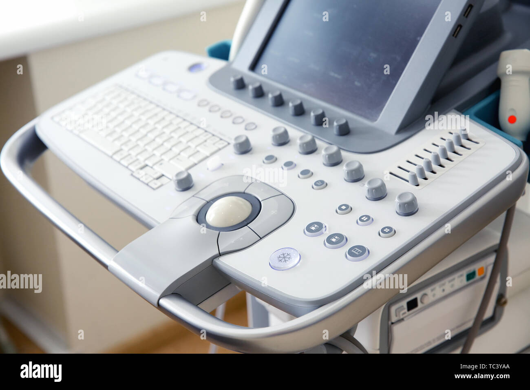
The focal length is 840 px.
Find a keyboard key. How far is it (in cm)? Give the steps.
Location: (100, 142)
Edges: (81, 132), (116, 151)
Size in pixels = sqrt((116 - 81)^2 + (151 - 132)^2) = 40 px
Actual size ≈ 6.2 cm
Distance from the camera = focal length * actual size / size in pixels = 840 * 6.2 / 40 = 130.2 cm
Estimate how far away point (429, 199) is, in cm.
107.9
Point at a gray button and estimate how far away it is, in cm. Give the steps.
Location: (224, 187)
Edges: (194, 196), (252, 178)
Size in pixels = sqrt((252 - 194)^2 + (196 - 178)^2) = 61 px
Actual size ≈ 8.3 cm
Distance from the camera = focal length * actual size / size in pixels = 840 * 8.3 / 61 = 114.3 cm
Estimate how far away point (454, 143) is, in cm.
115.2
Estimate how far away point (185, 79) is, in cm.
145.6
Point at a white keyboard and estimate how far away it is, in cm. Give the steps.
Location: (140, 135)
Edges: (65, 109), (208, 156)
Size in pixels = sqrt((208 - 65)^2 + (156 - 109)^2) = 151 px
Actual size ≈ 23.3 cm
Distance from the camera = focal length * actual size / size in pixels = 840 * 23.3 / 151 = 129.6 cm
